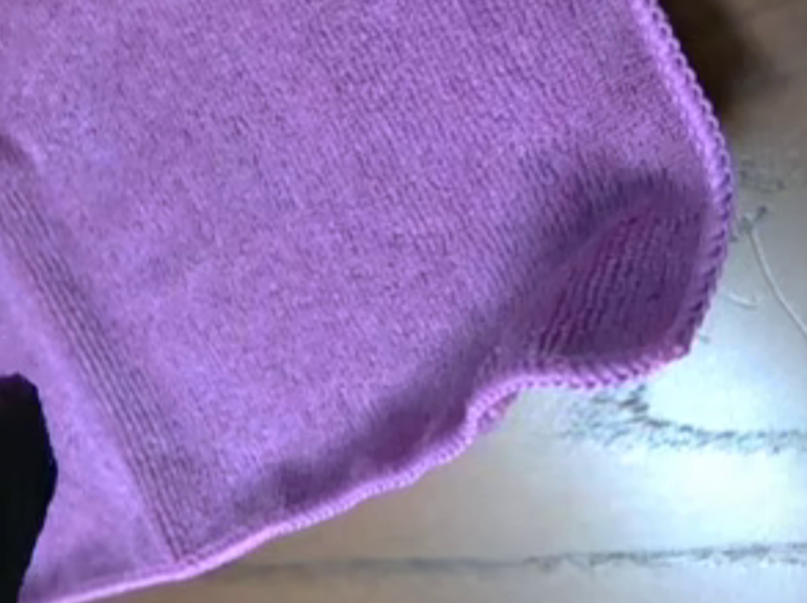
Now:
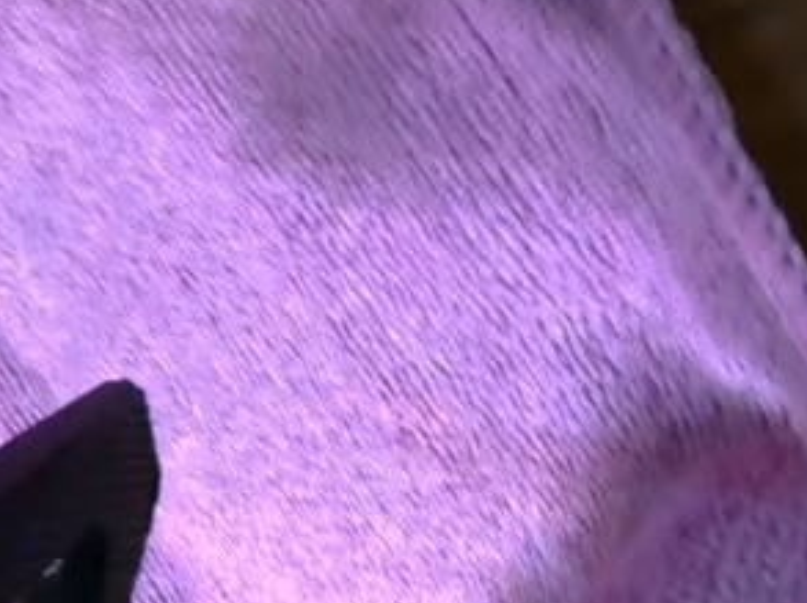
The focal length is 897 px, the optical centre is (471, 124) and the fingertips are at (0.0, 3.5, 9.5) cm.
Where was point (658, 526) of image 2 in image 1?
[561, 276]
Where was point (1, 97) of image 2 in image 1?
out of view
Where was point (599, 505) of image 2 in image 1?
[530, 274]
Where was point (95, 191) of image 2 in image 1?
[173, 60]
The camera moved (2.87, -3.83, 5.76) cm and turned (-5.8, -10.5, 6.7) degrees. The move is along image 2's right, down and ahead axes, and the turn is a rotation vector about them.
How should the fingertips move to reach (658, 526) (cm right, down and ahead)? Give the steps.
Same point in image 1: (561, 276)
Lens distortion: small
Without the rotation = (561, 276) rotated by (5.8, 10.5, -6.7) degrees = (742, 166)
Parallax in y = 166 - 526 = -360 px
Pixels from centre = 166 - 124 = 42 px
Depth = (focal length * move down - pixels from centre * move ahead) / parallax = (897 * (-3.83) - 42 * 5.76) / (-360) = (-3435.51 - 241.92) / (-360) = -3677.43 / (-360) = 10.2 cm
Right of the camera = (x - centre x) * depth / focal length = (658 - 471) * 10.2 / 897 = 2.1 cm
Down from the camera = (y - centre y) * depth / focal length = (526 - 124) * 10.2 / 897 = 4.6 cm
From the fingertips = (right, down, depth) - fingertips = (2.1, 4.6, 10.2) - (0.0, 3.5, 9.5) = (2.1, 1.1, 0.7) cm
Between the fingers? maybe
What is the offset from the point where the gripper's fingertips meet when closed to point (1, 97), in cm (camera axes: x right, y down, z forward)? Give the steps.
Same point in image 1: out of view, so can't triangulate
Depth: about 14.3 cm
Right of the camera = (x - centre x) * depth / focal length = (1 - 471) * 14.3 / 897 = -7.5 cm
Down from the camera = (y - centre y) * depth / focal length = (97 - 124) * 14.3 / 897 = -0.4 cm
From the fingertips = (right, down, depth) - fingertips = (-7.5, -0.4, 14.3) - (0.0, 3.5, 9.5) = (-7.5, -3.9, 4.8) cm
Between the fingers? no
